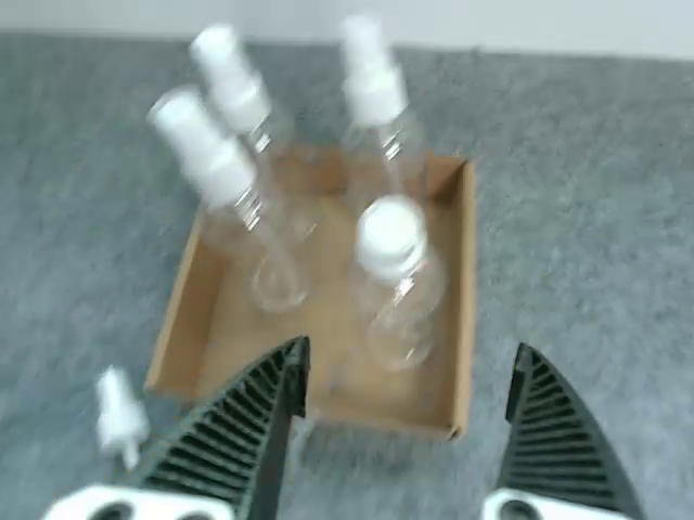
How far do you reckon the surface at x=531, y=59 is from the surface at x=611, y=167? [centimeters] Around 10.7 cm, point to point.
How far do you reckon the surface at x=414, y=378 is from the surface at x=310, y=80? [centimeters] Around 23.7 cm, point to point.
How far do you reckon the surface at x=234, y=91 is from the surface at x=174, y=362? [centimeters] Around 13.6 cm, point to point.
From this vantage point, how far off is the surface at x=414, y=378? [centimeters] About 26.3 cm.
